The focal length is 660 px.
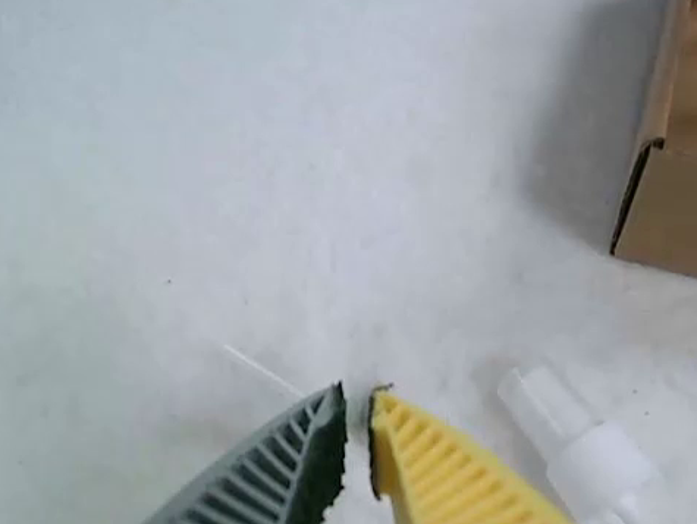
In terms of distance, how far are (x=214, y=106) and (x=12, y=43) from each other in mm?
110

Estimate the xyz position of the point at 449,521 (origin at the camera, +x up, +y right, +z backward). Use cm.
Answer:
(-3.8, 1.5, -9.5)

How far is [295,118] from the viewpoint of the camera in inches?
10.22

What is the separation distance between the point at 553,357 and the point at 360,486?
6.9cm

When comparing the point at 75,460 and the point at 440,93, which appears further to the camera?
the point at 440,93

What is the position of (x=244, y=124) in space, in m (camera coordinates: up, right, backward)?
(0.053, -0.040, -0.262)

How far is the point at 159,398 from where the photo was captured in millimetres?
205

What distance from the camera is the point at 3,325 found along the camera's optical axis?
0.228 meters

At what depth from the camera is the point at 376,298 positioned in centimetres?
21.4

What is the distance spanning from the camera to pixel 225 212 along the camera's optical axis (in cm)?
23.9

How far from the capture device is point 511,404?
0.187 m

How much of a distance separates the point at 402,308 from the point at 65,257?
0.389 ft

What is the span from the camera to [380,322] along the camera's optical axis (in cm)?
20.9

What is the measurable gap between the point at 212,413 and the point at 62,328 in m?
0.060

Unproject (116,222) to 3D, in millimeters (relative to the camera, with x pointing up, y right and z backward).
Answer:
(14, -82, -242)

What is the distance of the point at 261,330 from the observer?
213 mm

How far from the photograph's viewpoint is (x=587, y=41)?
0.867 ft

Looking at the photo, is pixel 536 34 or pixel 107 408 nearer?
pixel 107 408

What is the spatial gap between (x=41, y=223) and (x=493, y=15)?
196mm

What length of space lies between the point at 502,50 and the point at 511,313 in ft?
0.393

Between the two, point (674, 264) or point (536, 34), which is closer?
point (674, 264)
